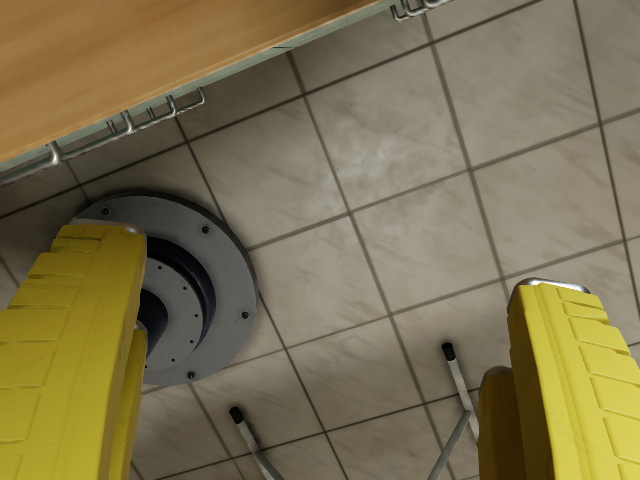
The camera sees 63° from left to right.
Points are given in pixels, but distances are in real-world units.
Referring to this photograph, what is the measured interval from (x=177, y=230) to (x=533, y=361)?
121.7 centimetres

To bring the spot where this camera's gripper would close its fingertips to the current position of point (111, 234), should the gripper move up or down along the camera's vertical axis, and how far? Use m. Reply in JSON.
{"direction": "up", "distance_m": 0.025}

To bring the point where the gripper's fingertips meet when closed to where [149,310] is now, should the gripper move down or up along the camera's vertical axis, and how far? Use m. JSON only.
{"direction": "down", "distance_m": 0.135}

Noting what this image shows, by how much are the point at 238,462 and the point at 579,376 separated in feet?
5.328

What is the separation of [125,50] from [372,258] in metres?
1.019

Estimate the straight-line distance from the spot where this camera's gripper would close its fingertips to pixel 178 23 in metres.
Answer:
0.265

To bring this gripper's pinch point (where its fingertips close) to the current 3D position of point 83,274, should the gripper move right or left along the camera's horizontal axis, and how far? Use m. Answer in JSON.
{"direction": "left", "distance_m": 0.051}

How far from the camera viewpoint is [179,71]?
344mm

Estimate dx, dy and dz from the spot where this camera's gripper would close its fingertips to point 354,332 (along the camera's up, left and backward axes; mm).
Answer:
(-224, -91, -1243)

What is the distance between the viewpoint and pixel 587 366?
0.104 meters

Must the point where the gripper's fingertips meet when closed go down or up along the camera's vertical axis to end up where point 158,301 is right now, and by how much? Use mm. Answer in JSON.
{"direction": "down", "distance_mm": 120}

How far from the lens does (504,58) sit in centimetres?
113.2

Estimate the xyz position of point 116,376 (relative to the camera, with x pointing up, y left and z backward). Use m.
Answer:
(-0.024, 0.036, -0.091)

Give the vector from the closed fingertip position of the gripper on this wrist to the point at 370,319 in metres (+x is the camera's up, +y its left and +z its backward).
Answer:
(-0.187, -0.133, -1.227)

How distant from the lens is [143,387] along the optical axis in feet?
4.864

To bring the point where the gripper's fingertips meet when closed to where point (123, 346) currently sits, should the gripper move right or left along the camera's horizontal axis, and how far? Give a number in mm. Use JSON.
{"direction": "left", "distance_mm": 39}

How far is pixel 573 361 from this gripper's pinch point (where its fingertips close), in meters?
0.064

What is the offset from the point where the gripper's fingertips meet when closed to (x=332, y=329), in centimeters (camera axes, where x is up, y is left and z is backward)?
(-21.6, -3.3, -124.3)

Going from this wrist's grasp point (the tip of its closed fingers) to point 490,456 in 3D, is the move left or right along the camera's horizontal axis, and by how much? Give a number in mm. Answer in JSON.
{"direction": "right", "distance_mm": 40}

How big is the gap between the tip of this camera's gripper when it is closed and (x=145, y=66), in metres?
0.268
